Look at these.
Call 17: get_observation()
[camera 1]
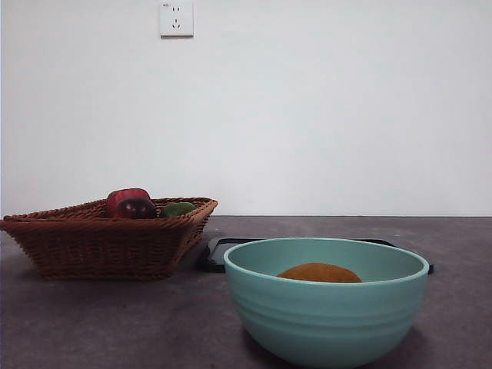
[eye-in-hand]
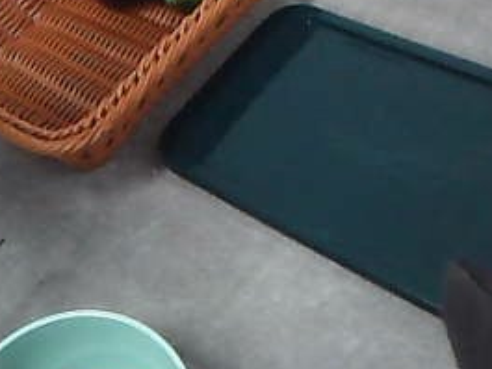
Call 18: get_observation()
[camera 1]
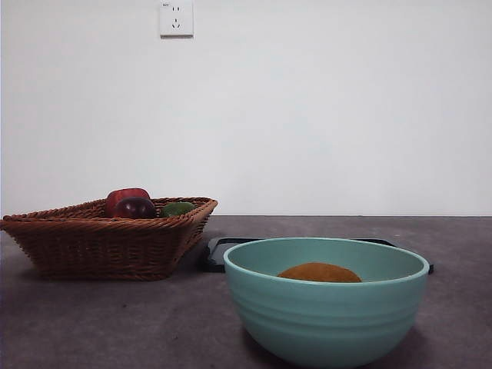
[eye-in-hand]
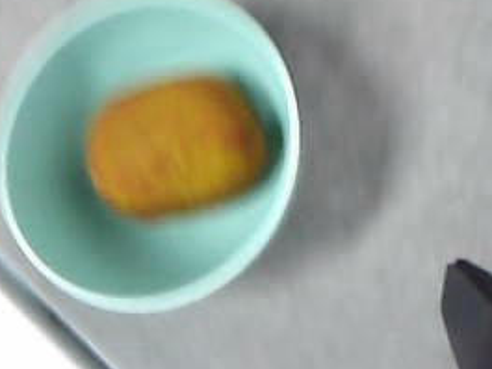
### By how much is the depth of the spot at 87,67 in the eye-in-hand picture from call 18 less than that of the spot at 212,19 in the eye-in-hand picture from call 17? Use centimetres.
18.5

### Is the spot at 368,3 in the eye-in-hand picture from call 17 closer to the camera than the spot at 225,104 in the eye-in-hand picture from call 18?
No

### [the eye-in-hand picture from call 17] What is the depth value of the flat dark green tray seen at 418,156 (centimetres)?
50.4

